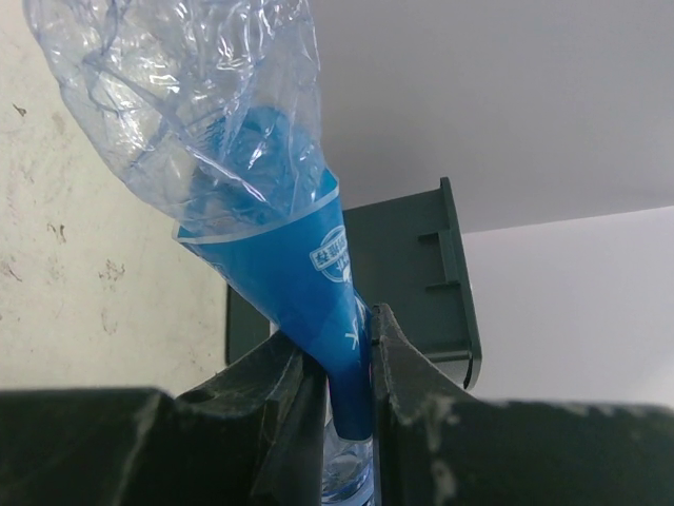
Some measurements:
Can you tell me which is farther away, point (600, 31) or point (667, 212)? -> Point (667, 212) is further away.
distance camera point (559, 152) -> 80.7 centimetres or so.
Please report the distance between the lens and point (140, 364). -> It's about 45.8 centimetres away.
Point (639, 257) or point (3, 124), farther from camera? -> Point (639, 257), it's more distant.
